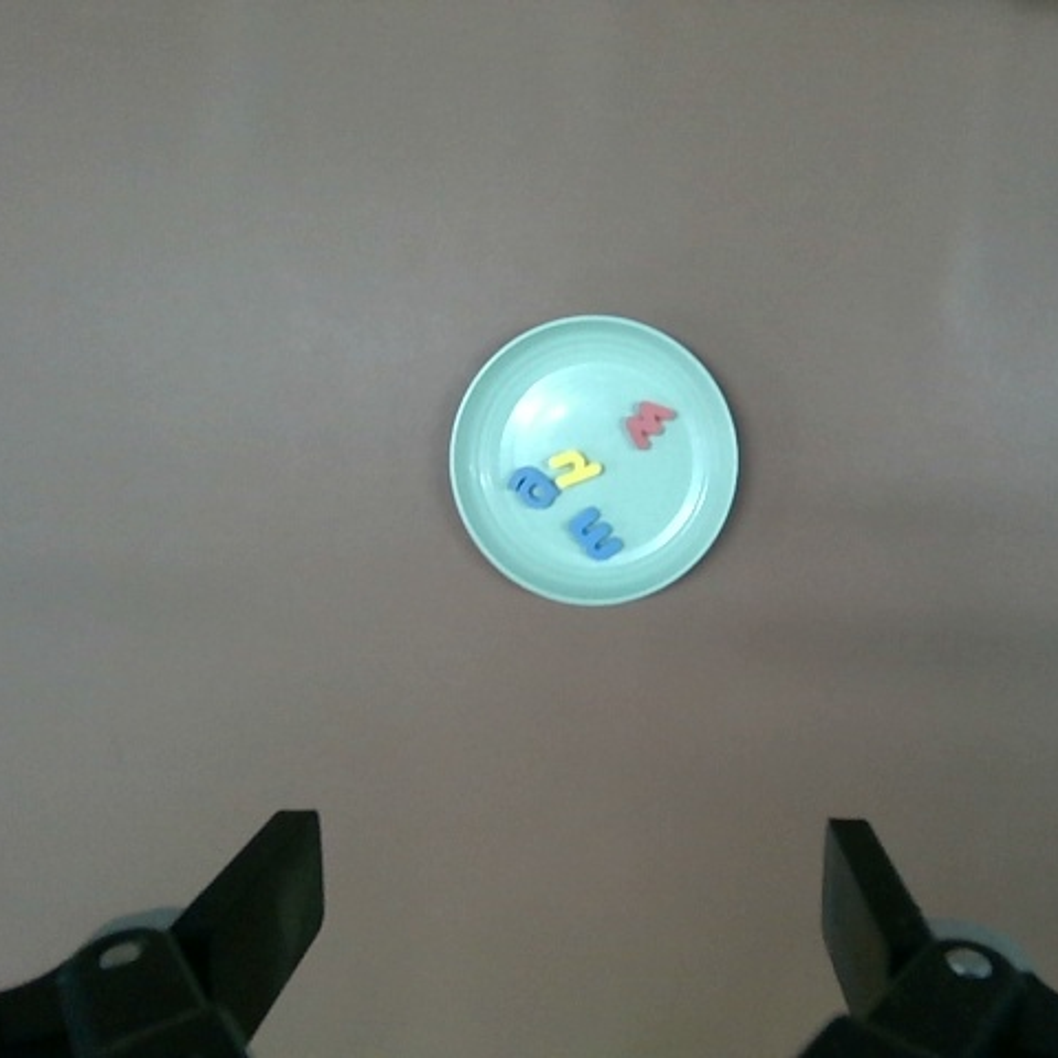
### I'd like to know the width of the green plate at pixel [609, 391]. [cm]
19.8 cm

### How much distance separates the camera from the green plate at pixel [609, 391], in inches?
23.7 in

